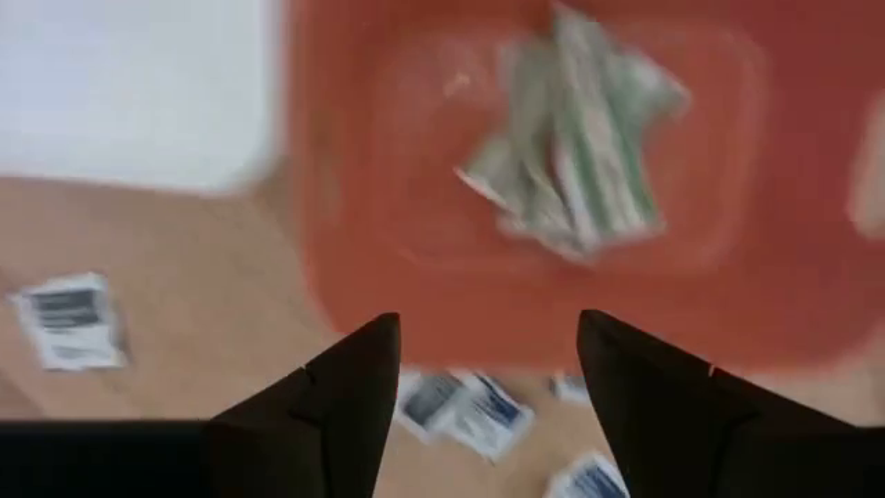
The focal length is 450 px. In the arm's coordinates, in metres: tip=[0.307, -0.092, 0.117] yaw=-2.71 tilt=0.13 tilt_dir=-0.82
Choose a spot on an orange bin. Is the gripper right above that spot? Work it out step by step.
Orange bin: at (429, 298)
Going straight down, the gripper lands at: (475, 233)
Error right in the picture ≈ -0.021 m
Error up in the picture ≈ -0.028 m
Picture right, in the arm's axes = (cos(yaw), sin(yaw)) = (cos(-2.71), sin(-2.71)) = (-0.908, -0.418)
Picture up, in the arm's axes = (-sin(yaw), cos(yaw)) = (0.418, -0.908)
Move = error right × picture right + error up × picture up = -0.021 × (-0.908, -0.418) + (-0.028) × (0.418, -0.908) = (0.007, 0.034) m
Target = tip + move = (0.307, -0.092) + (0.007, 0.034) = (0.314, -0.058) m
Length of the move = √(0.007² + 0.034²) = 0.035 m
Lined up (within 0.02 m)? 0.035 ≥ 0.02, so no
